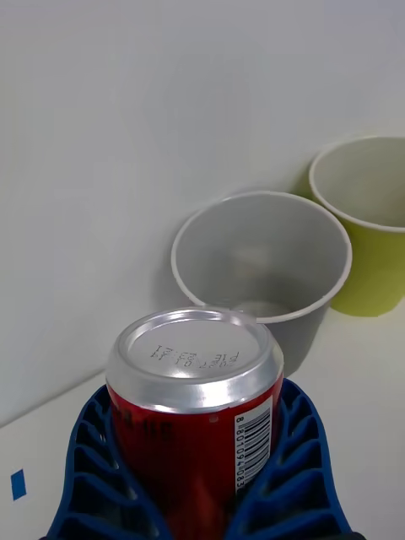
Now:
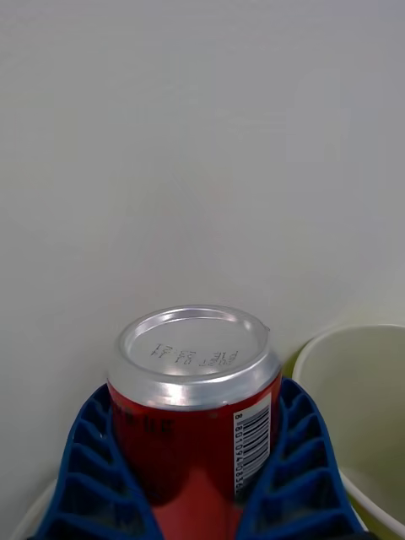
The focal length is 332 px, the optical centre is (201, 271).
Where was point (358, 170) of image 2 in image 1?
[357, 20]
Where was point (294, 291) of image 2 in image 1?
[310, 117]
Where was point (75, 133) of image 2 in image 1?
[185, 29]
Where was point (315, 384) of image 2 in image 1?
[326, 183]
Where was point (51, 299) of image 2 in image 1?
[179, 124]
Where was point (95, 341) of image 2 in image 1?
[200, 147]
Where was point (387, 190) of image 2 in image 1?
[383, 31]
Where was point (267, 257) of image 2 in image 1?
[290, 94]
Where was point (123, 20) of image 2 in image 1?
out of view
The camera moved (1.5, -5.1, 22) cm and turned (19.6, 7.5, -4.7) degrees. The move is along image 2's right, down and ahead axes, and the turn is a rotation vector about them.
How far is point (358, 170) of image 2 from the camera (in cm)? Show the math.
Match in image 1: (357, 20)
Lens distortion: small
Corrected for the turn = (357, 20) rotated by (-19.6, -7.5, 4.7) degrees = (299, 182)
Parallax in x = 299 - 358 = -59 px
Pixels from centre = 299 - 201 = 98 px
Depth = (focal length · move right - pixels from centre · move ahead) / parallax = (332 · 1.5 - 98 · 22) / (-59) = (498 - 2156) / (-59) = -1658 / (-59) = 28.1 cm
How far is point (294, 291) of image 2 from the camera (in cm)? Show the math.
Match in image 1: (310, 117)
Lens distortion: small
Corrected for the turn = (310, 117) rotated by (-19.6, -7.5, 4.7) degrees = (263, 249)
Parallax in y = 249 - 291 = -42 px
Pixels from centre = 249 - 271 = -22 px
Depth = (focal length · move down - pixels from centre · move ahead) / parallax = (332 · (-5.1) - (-22) · 22) / (-42) = (-1693.2 - (-484)) / (-42) = -1209.2 / (-42) = 28.8 cm
